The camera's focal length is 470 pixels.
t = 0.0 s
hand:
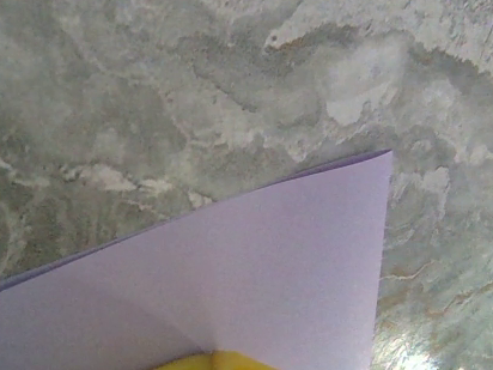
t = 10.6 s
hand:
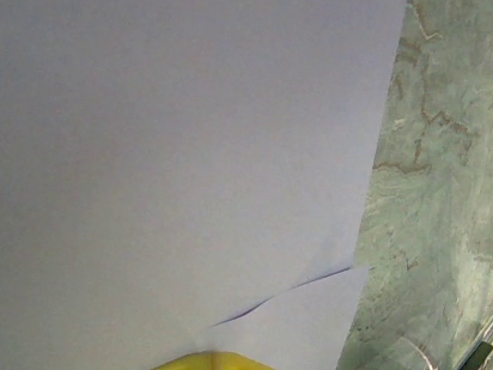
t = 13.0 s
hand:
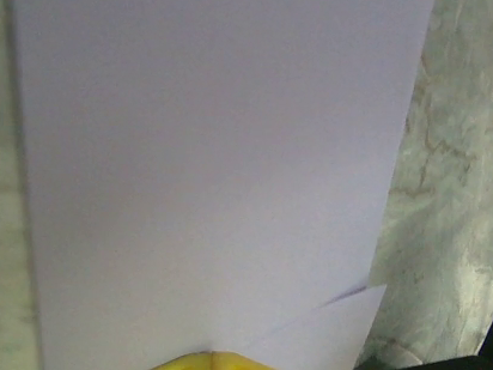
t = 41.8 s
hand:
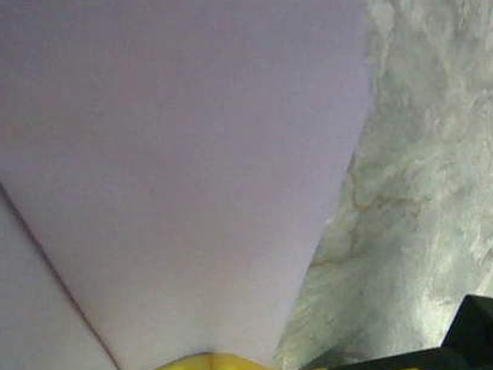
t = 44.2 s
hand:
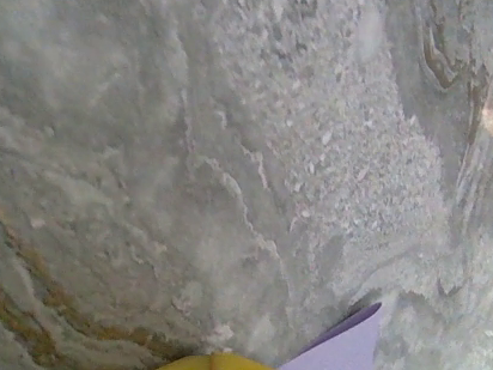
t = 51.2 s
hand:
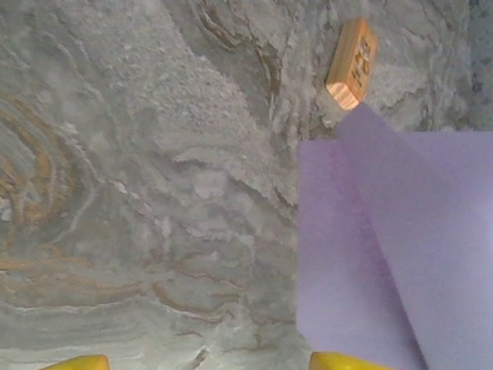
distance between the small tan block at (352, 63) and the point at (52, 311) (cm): 25.5
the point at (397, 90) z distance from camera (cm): 42.7
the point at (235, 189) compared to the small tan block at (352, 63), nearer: point at (235, 189)
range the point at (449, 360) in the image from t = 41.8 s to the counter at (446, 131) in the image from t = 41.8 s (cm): 8.2
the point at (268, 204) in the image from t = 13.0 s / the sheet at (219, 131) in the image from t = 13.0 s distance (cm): 2.3
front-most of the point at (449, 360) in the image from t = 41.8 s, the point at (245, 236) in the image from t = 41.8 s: point at (245, 236) in the image from t = 41.8 s
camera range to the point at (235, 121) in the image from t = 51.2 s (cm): 26.3
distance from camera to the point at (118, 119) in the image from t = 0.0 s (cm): 6.5
